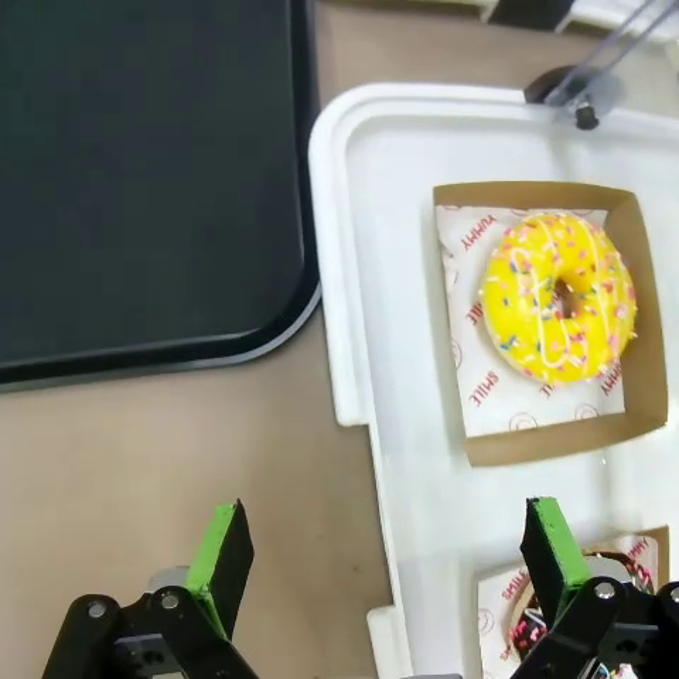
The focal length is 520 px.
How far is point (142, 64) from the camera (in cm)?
22.8
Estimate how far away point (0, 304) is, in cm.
21.9
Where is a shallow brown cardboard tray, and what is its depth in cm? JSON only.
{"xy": [642, 357], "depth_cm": 25.0}
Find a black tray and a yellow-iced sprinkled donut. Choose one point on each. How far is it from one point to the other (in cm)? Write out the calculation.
Black tray: at (140, 236), depth ≈ 22.5 cm
Yellow-iced sprinkled donut: at (558, 347), depth ≈ 23.8 cm
Gap in the image plane ≈ 20.9 cm
Depth gap = 23.8 − 22.5 = 1.3 cm
Straight-line distance = √(gap in the image plane² + depth gap²) = √(20.9² + 1.3²) = 20.9 cm
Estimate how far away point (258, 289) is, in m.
0.23
